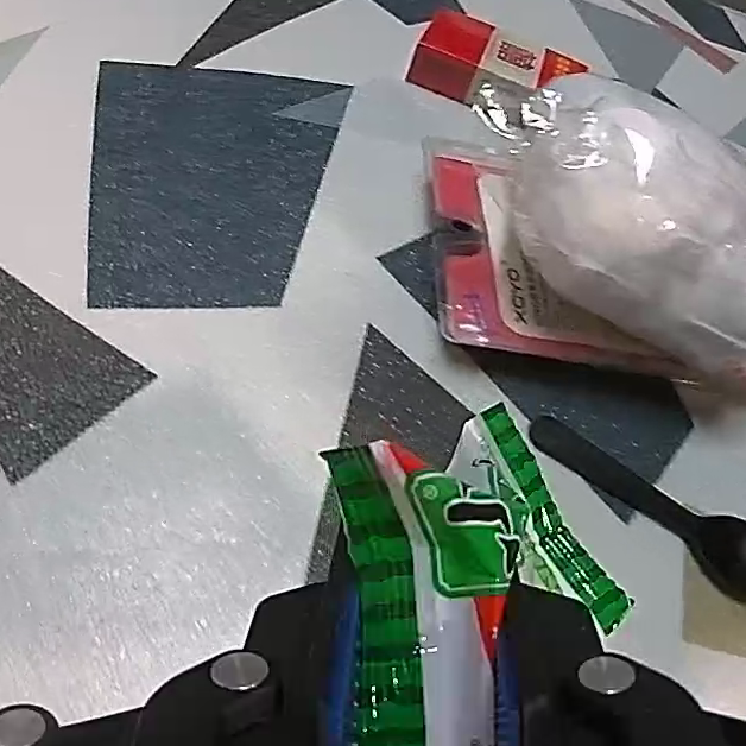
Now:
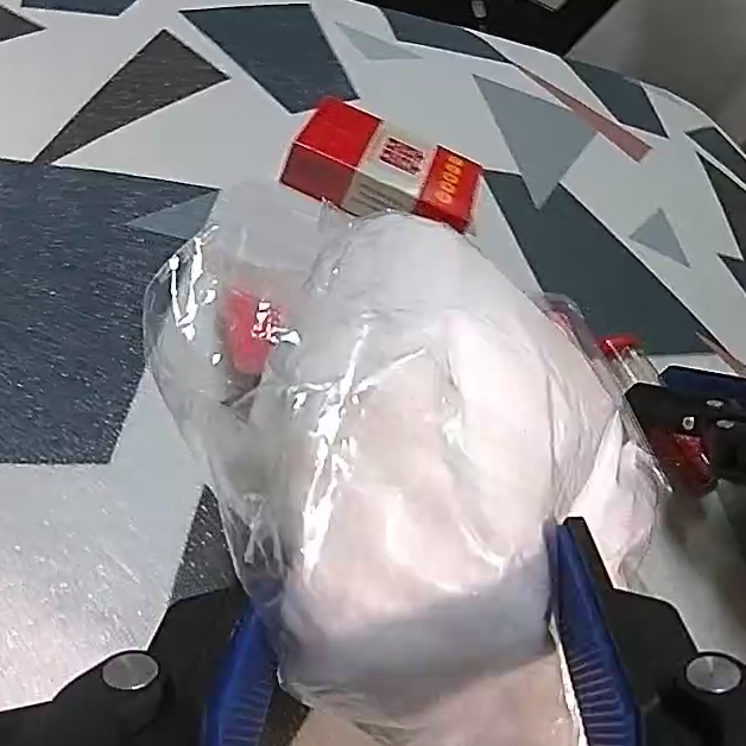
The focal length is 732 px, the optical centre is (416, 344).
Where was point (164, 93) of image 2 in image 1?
[288, 8]
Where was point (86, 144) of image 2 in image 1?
[224, 50]
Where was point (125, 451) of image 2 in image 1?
[294, 296]
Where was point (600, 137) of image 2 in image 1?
[688, 51]
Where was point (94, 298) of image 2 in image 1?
[251, 173]
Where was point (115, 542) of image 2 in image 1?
[291, 372]
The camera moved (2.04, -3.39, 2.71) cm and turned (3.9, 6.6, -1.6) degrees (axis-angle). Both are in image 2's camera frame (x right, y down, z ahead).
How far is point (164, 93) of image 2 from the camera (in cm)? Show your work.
Same point in image 1: (288, 8)
Lens distortion: too large to triangulate
Estimated depth ≈ 34.2 cm
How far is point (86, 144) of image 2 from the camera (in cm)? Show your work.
Same point in image 1: (224, 50)
Lens distortion: too large to triangulate
Estimated depth ≈ 29.3 cm
